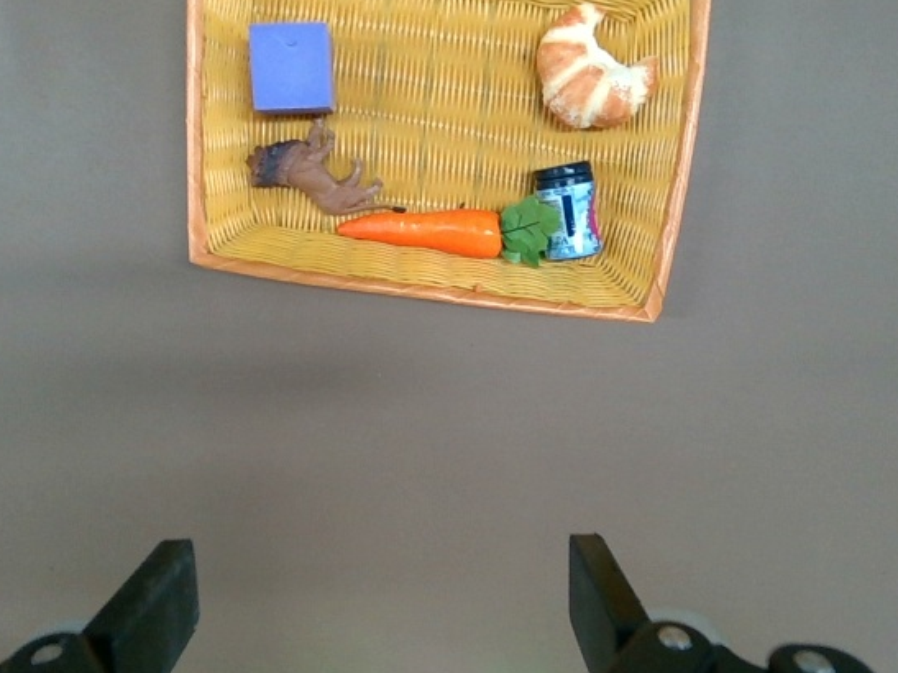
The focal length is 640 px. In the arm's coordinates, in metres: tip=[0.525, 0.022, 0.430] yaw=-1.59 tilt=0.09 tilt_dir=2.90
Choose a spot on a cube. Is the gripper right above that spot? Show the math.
Cube: at (289, 53)
Going straight down, the gripper lands at: (418, 297)
Error right in the image: about -0.095 m
Error up in the image: about 0.190 m
Image right, in the arm's axes = (cos(yaw), sin(yaw)) = (cos(-1.59), sin(-1.59)) = (-0.019, -1.000)
Image up, in the arm's axes = (-sin(yaw), cos(yaw)) = (1.000, -0.019)
Move = error right * image right + error up * image up = -0.095 * (-0.019, -1.000) + 0.190 * (1.000, -0.019) = (0.192, 0.091) m
Goal = tip + move = (0.525, 0.022) + (0.192, 0.091) = (0.717, 0.113) m
Length of the move = sqrt(0.192^2 + 0.091^2) = 0.212 m
Lined up (within 0.02 m)? 0.212 >= 0.02, so no
